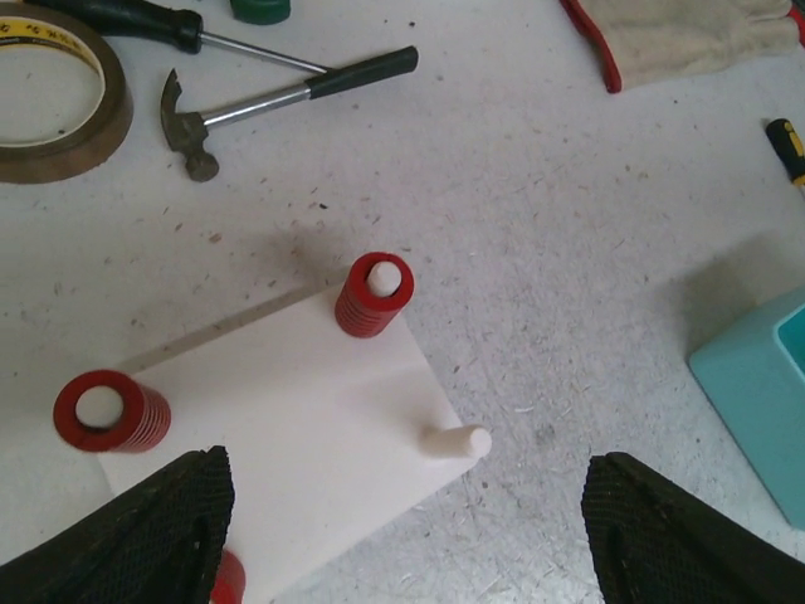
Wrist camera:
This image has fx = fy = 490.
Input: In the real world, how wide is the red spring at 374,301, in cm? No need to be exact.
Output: roughly 3 centimetres
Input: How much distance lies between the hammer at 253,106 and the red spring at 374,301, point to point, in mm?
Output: roughly 163 millimetres
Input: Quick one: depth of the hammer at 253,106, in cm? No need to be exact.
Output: roughly 30 centimetres
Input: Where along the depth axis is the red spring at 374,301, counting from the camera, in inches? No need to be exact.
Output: roughly 9 inches
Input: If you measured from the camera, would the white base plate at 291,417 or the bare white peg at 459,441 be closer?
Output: the bare white peg
